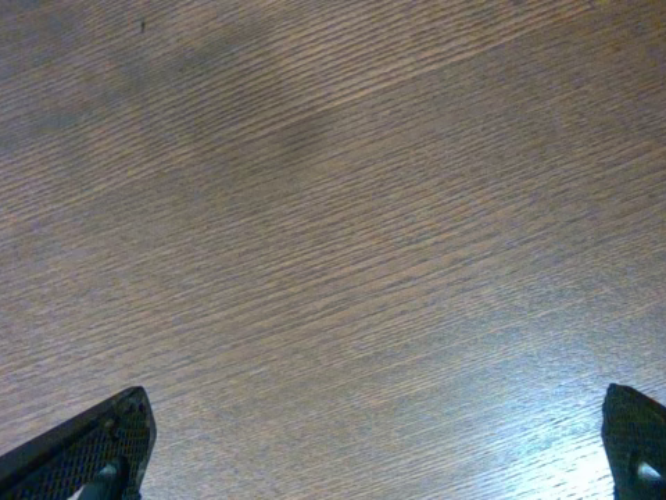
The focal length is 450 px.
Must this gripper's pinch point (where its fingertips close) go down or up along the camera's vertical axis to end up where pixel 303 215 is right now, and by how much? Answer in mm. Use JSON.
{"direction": "up", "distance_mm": 51}

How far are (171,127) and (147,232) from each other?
0.051 m

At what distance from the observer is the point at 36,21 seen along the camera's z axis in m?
0.224

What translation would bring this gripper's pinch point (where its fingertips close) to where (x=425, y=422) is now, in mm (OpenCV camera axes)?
(37, 48, 116)

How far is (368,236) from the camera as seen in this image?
0.212 meters

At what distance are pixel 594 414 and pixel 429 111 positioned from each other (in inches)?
6.42

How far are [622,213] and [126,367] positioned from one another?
0.810 feet

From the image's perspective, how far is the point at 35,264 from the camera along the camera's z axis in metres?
0.227

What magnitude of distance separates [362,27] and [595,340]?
0.184 meters

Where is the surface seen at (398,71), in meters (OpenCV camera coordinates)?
(0.031, -0.084, 0.208)

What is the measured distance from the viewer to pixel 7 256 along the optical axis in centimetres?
22.9

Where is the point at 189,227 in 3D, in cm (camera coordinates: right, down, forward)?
(-6.8, -1.1, 22.0)

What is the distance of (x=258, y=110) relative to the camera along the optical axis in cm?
21.5

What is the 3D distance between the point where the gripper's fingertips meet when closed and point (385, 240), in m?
0.124

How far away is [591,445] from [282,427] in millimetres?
148

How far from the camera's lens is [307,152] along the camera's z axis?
8.40 inches

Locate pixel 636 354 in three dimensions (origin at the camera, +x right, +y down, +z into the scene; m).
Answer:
(0.143, 0.050, 0.201)

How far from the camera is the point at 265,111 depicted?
0.705 feet

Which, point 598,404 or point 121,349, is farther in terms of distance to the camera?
point 121,349

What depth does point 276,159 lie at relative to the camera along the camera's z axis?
0.215 m

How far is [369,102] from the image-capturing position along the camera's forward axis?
0.210m

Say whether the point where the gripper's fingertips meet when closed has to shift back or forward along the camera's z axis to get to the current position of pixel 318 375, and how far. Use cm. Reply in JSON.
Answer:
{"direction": "forward", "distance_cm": 12.1}

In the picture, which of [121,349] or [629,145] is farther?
[121,349]
